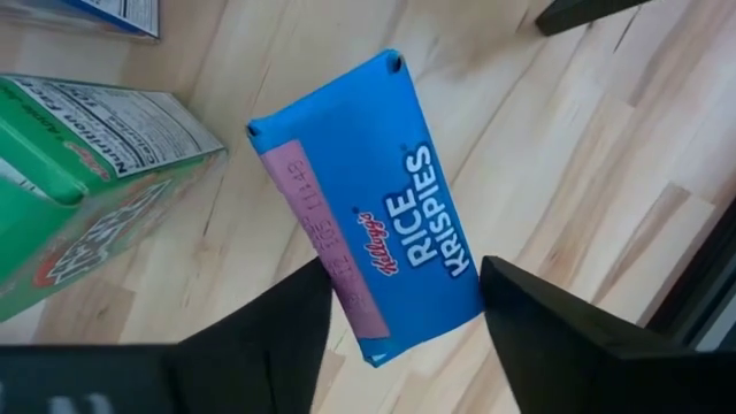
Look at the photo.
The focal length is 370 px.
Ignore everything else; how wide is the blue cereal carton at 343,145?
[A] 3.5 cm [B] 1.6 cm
A
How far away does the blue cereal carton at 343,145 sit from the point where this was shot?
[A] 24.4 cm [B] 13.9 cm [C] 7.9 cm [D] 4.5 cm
C
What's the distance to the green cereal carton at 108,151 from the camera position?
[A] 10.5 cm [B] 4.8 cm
A
